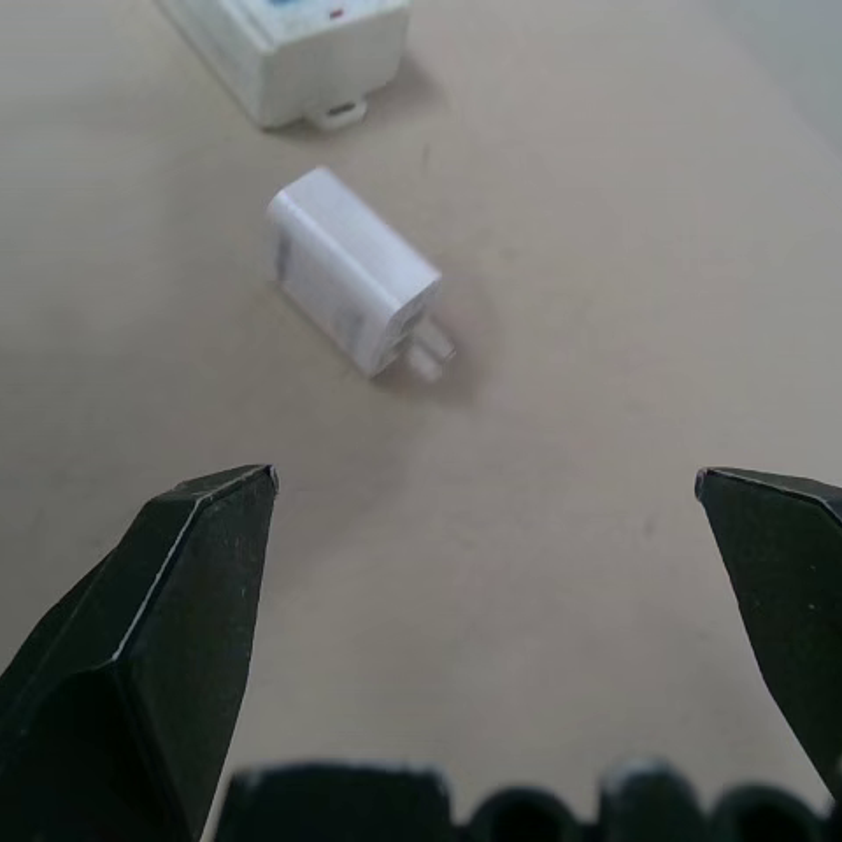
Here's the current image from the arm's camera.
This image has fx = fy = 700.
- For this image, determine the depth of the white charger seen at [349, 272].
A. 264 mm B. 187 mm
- B
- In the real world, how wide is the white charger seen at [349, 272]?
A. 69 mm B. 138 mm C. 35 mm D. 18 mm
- C
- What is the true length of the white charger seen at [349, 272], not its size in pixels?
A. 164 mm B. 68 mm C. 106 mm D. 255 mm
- B
